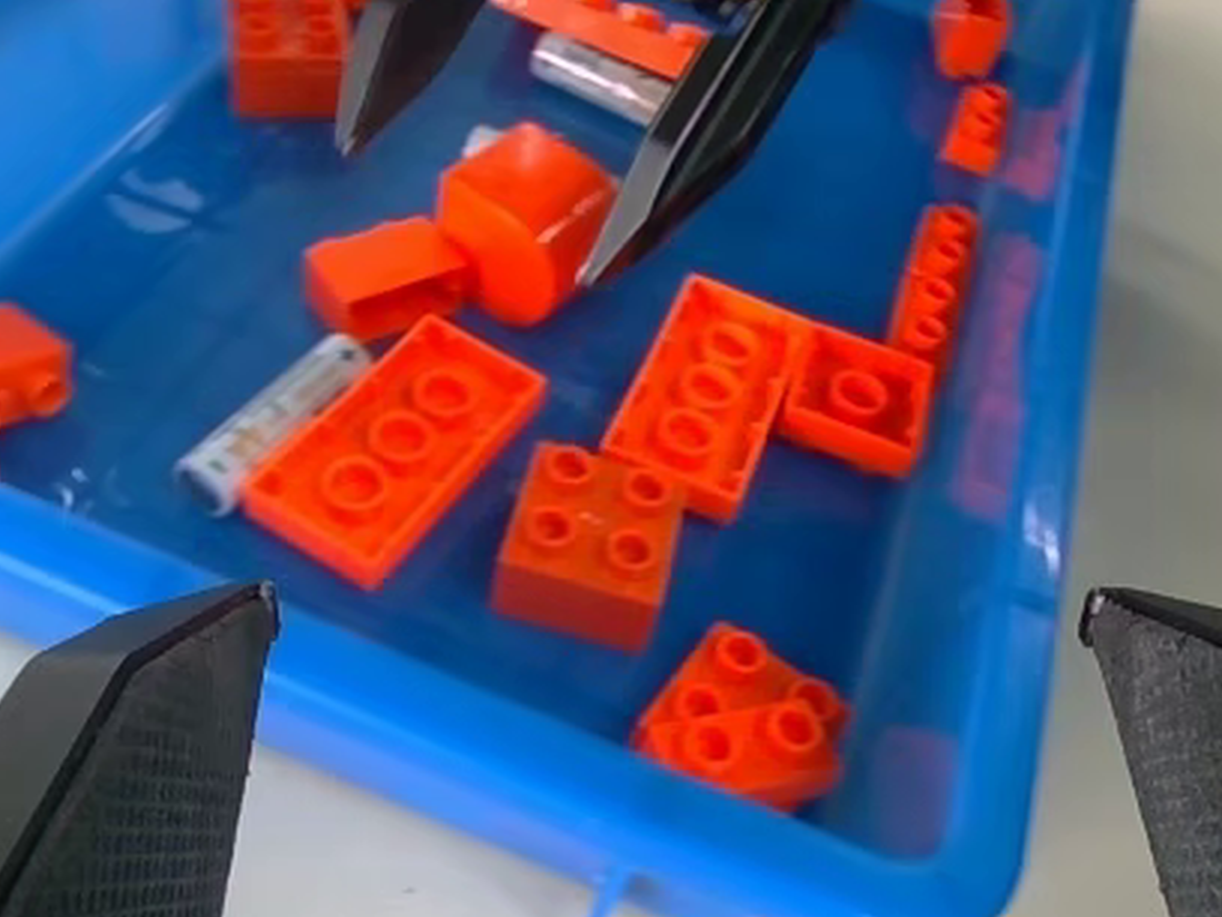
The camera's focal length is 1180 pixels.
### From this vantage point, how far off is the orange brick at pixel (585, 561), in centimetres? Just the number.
21.0

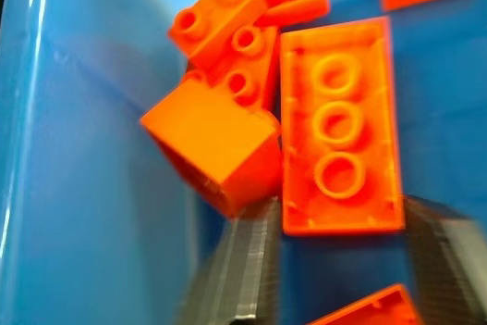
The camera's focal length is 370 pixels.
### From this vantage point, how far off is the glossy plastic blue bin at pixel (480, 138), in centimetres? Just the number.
11.1

